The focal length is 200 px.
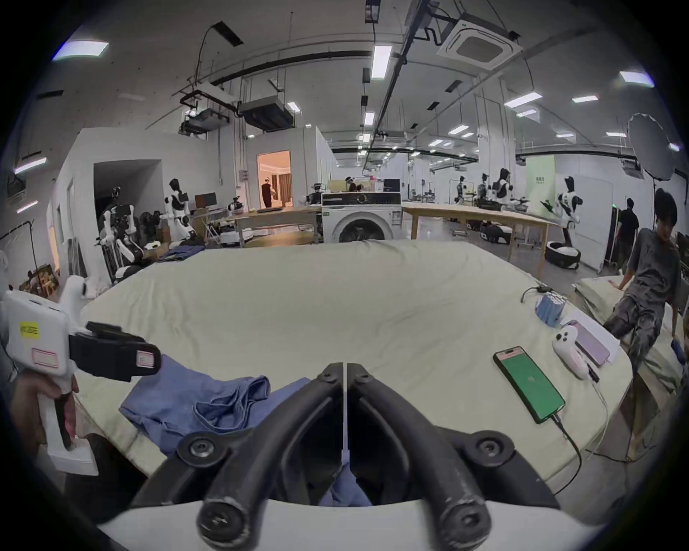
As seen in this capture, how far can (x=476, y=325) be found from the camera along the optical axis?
1.252ft

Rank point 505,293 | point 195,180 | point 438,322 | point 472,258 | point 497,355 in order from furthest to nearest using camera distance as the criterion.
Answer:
1. point 195,180
2. point 472,258
3. point 505,293
4. point 438,322
5. point 497,355

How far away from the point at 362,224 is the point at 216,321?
1.243 metres

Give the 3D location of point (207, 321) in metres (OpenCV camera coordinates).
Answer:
(-0.339, 0.113, 0.426)

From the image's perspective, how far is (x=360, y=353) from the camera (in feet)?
1.121

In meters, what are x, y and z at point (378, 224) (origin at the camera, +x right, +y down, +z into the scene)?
(0.252, -0.376, 1.457)

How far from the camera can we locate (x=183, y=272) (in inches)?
29.87

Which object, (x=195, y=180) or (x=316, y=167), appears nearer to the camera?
(x=195, y=180)

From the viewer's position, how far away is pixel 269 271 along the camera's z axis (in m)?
0.726

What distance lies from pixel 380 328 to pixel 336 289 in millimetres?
210

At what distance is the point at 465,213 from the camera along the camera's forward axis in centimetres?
134.6

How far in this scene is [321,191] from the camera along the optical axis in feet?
9.229

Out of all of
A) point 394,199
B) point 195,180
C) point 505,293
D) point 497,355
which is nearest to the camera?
point 497,355

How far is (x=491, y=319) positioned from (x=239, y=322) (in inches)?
23.44

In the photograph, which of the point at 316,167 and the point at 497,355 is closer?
the point at 497,355

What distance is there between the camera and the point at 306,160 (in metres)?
5.571

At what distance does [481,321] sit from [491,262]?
0.515 m

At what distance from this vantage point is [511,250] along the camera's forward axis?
2038mm

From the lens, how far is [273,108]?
3.812m

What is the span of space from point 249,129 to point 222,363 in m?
7.427

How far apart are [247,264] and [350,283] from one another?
0.490 meters

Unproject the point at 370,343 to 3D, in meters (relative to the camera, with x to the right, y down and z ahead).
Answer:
(0.049, 0.126, 0.367)
